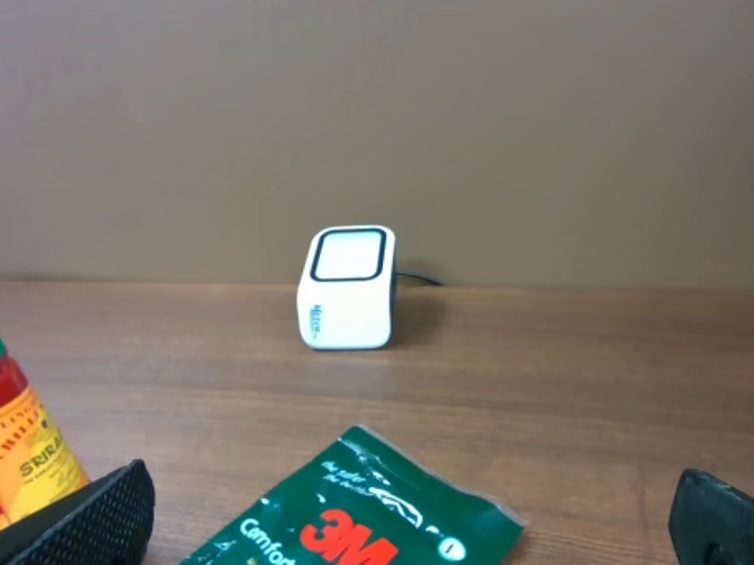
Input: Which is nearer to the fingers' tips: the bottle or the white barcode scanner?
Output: Of the bottle and the white barcode scanner, the one closer to the gripper's fingertips is the bottle.
